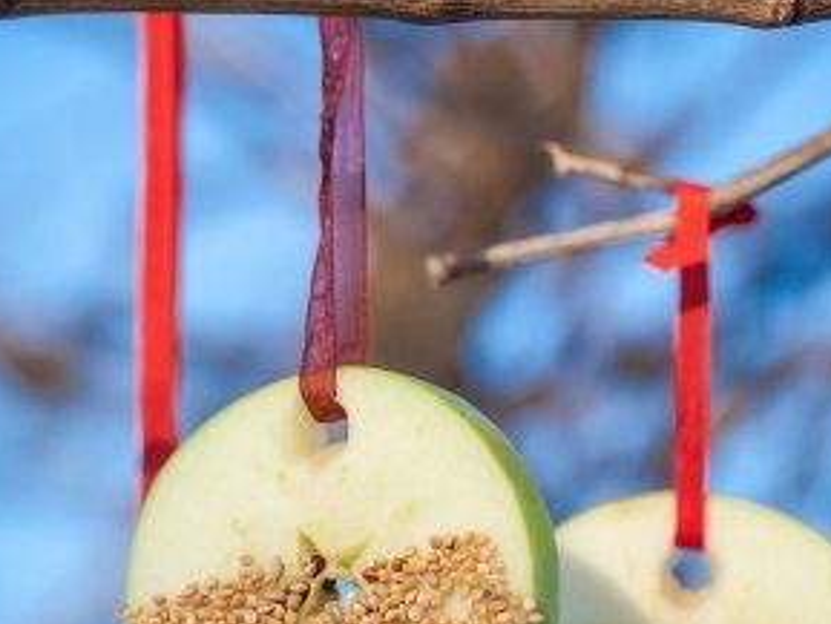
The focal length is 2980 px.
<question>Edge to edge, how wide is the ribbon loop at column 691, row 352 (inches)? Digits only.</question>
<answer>0.3</answer>
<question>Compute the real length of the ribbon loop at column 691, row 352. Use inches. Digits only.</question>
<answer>2.6</answer>
